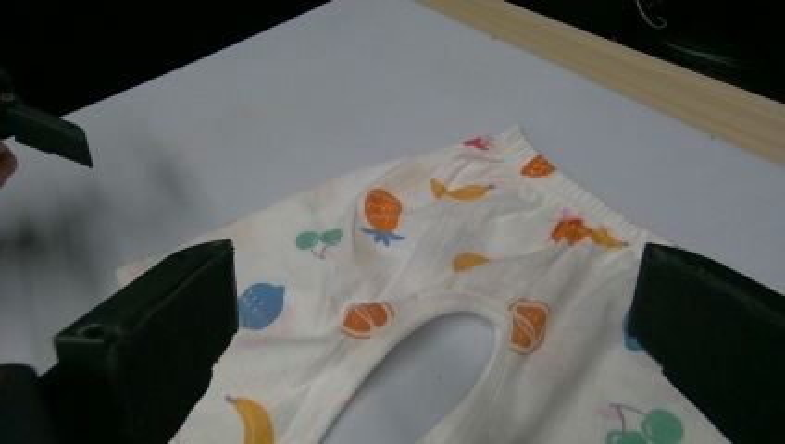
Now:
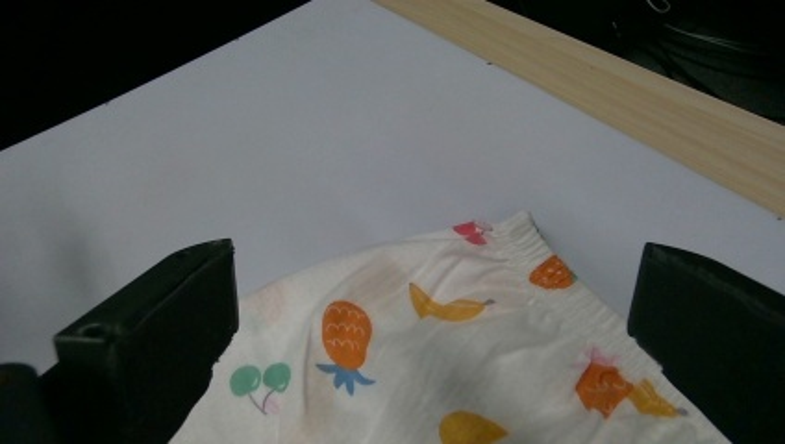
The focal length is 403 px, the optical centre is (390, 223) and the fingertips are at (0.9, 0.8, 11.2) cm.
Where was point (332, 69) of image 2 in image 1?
[367, 42]
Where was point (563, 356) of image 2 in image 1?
[544, 215]
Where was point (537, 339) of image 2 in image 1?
[525, 206]
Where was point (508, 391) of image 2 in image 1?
[503, 237]
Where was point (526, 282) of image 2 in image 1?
[518, 174]
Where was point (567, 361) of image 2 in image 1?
[546, 218]
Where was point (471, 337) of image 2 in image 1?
[476, 207]
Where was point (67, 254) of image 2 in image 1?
[160, 169]
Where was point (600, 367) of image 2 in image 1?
[570, 219]
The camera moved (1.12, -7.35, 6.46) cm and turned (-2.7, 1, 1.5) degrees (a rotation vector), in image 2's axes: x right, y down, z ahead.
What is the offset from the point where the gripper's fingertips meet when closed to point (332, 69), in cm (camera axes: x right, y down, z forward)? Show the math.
Same point in image 1: (367, 42)
Lens distortion: small
Corrected for the turn = (367, 42) rotated by (2.7, -1, -1.5) degrees = (354, 19)
Disparity in y = 19 - 69 = -50 px
Pixels from centre = 19 - 223 = -204 px
Depth = (focal length * move down - pixels from centre * move ahead) / disparity = (403 * (-7.35) - (-204) * 6.46) / (-50) = (-2962.05 - (-1317.84)) / (-50) = -1644.21 / (-50) = 32.9 cm
Right of the camera = (x - centre x) * depth / focal length = (332 - 390) * 32.9 / 403 = -4.7 cm
Down from the camera = (y - centre y) * depth / focal length = (69 - 223) * 32.9 / 403 = -12.6 cm
From the fingertips = (right, down, depth) - fingertips = (-4.7, -12.6, 32.9) - (0.9, 0.8, 11.2) = (-5.6, -13.4, 21.7) cm
If I closed now, would that point be between the fingertips? no
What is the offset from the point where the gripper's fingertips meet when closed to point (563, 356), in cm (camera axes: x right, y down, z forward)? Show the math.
Same point in image 1: (544, 215)
Lens distortion: small
Corrected for the turn = (544, 215) rotated by (2.7, -1, -1.5) degrees = (536, 192)
Disparity in y = 192 - 356 = -164 px
Pixels from centre = 192 - 223 = -31 px
Depth = (focal length * move down - pixels from centre * move ahead) / disparity = (403 * (-7.35) - (-31) * 6.46) / (-164) = (-2962.05 - (-200.26)) / (-164) = -2761.79 / (-164) = 16.8 cm
Right of the camera = (x - centre x) * depth / focal length = (563 - 390) * 16.8 / 403 = 7.2 cm
Down from the camera = (y - centre y) * depth / focal length = (356 - 223) * 16.8 / 403 = 5.5 cm
From the fingertips = (right, down, depth) - fingertips = (7.2, 5.5, 16.8) - (0.9, 0.8, 11.2) = (6.3, 4.7, 5.6) cm
If I closed now, would that point be between the fingertips? no
